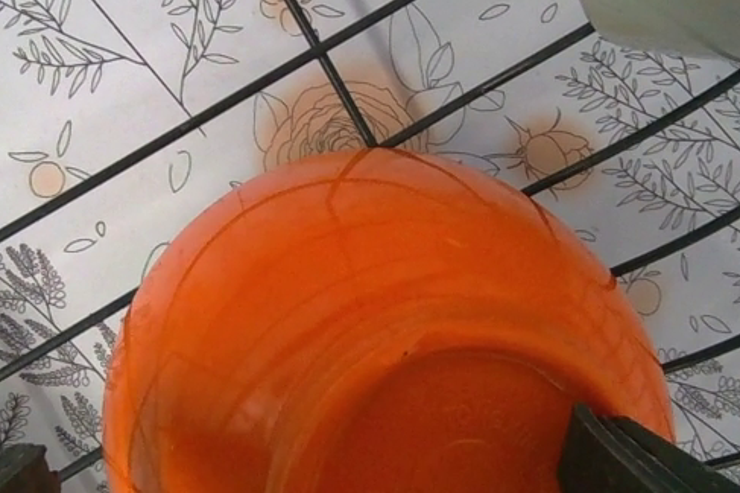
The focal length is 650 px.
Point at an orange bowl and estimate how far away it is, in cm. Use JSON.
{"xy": [377, 323], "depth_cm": 9.2}
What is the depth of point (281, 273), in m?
0.102
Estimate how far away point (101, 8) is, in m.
0.168
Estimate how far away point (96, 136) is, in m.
0.168
